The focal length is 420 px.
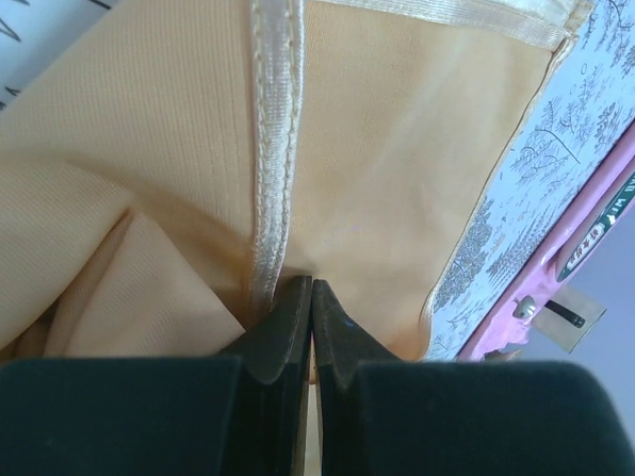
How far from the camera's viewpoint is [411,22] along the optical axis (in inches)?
4.80

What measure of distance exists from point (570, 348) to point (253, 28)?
2.267 feet

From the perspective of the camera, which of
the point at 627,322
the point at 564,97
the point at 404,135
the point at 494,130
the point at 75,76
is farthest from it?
the point at 627,322

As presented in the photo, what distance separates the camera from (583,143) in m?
0.32

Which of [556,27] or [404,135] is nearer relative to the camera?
[404,135]

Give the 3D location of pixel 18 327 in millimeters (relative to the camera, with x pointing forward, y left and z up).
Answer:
(78, 57, -17)

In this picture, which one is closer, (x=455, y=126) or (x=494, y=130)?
(x=455, y=126)

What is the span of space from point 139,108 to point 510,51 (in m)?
0.15

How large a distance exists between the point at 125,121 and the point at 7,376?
55 mm

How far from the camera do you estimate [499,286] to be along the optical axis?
0.42m

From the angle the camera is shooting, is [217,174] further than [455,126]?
No

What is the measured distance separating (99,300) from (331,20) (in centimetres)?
8.4

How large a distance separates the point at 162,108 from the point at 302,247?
7.0 cm

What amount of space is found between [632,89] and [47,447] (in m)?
0.43

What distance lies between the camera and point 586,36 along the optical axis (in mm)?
203

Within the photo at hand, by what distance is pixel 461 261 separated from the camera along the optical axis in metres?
0.28

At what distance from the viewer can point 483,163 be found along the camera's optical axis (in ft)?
0.68

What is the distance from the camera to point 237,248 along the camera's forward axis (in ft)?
0.37

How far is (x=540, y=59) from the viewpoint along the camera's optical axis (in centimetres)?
18.7

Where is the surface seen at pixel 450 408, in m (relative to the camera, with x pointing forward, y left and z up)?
(0.031, -0.010, -0.013)

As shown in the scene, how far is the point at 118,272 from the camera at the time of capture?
8.7 centimetres

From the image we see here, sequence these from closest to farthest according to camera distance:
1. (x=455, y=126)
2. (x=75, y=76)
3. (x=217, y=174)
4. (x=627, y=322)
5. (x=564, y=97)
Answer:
(x=75, y=76), (x=217, y=174), (x=455, y=126), (x=564, y=97), (x=627, y=322)

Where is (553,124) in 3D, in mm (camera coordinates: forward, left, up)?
(246, -140, 67)
